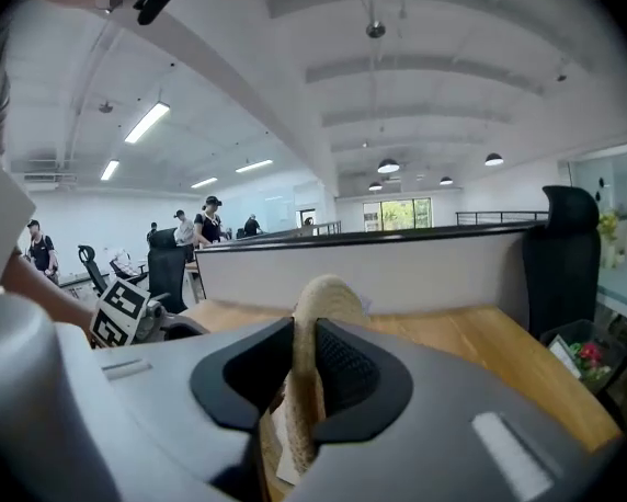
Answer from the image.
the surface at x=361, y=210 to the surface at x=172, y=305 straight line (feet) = 21.6
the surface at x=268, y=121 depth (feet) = 4.6
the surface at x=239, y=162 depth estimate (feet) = 18.2
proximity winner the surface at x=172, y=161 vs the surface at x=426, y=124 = surface at x=426, y=124
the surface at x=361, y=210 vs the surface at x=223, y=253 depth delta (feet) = 19.1
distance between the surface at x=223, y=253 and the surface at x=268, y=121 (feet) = 5.1
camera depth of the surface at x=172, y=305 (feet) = 3.4
